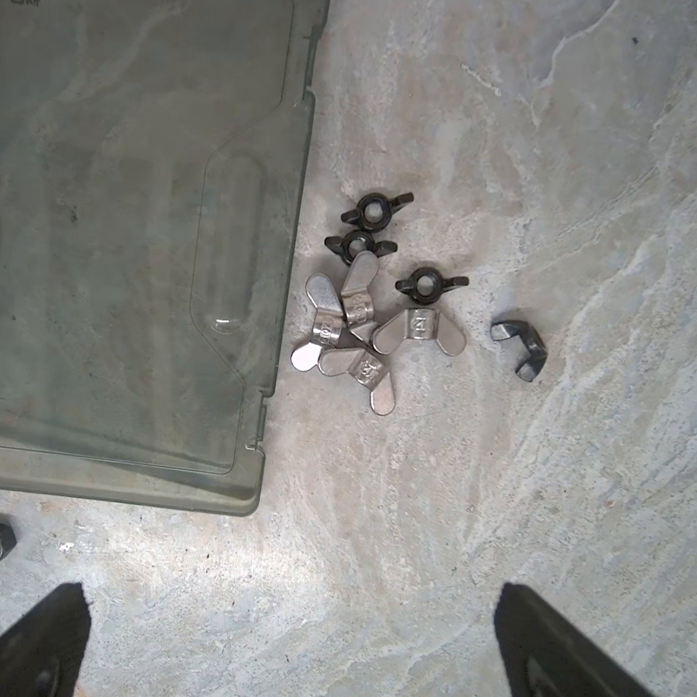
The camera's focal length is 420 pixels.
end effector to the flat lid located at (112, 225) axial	20.2 centimetres
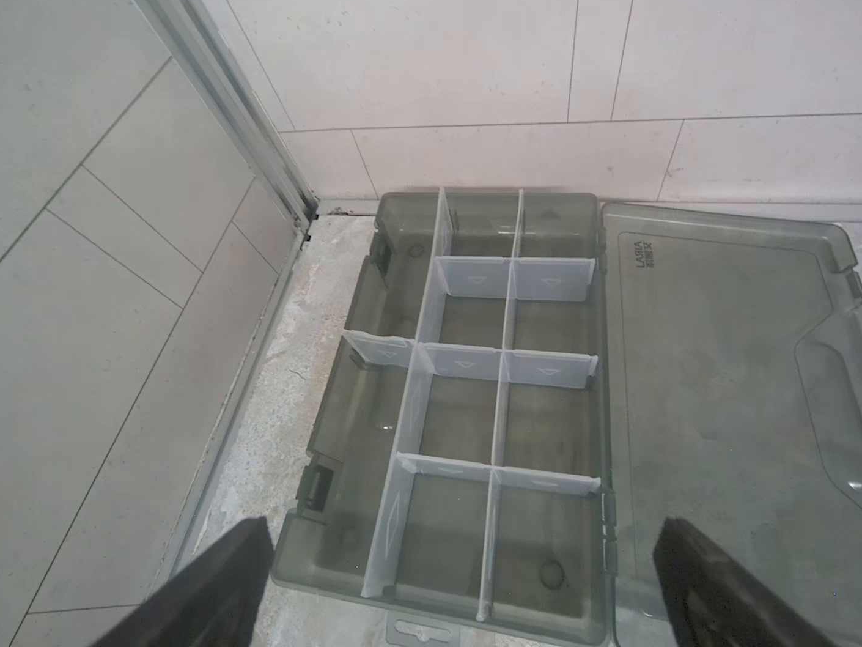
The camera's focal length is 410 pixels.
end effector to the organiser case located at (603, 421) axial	16.9 centimetres
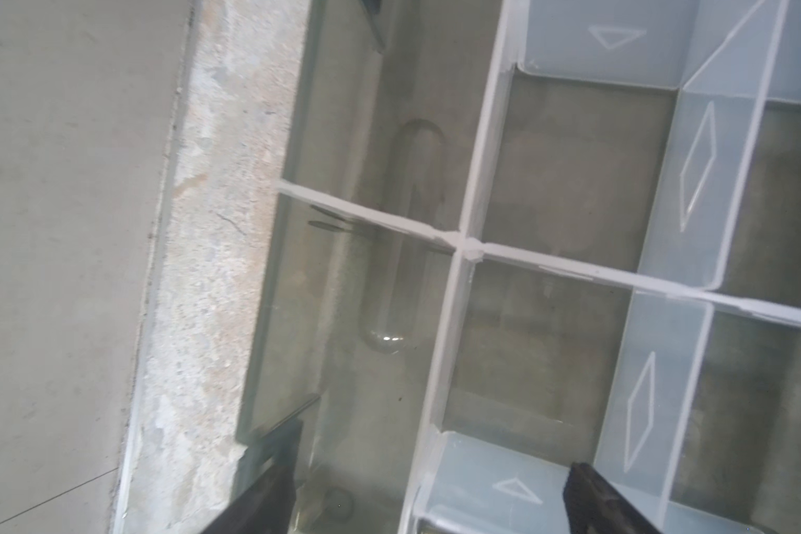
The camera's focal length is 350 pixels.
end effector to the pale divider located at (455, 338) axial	6.6 centimetres
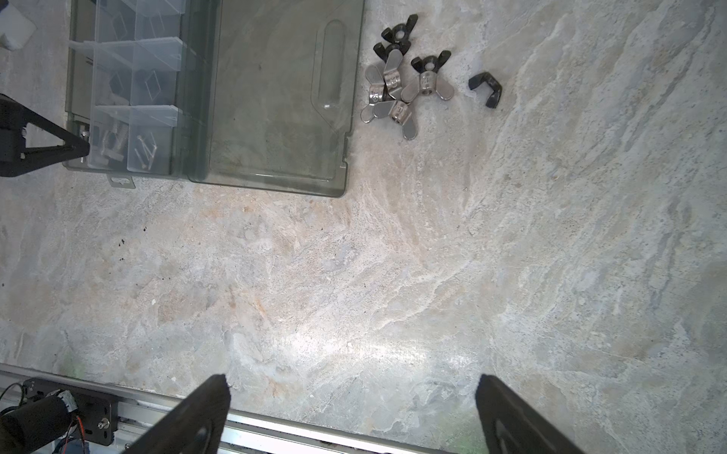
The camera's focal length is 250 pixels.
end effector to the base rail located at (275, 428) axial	13.6 centimetres
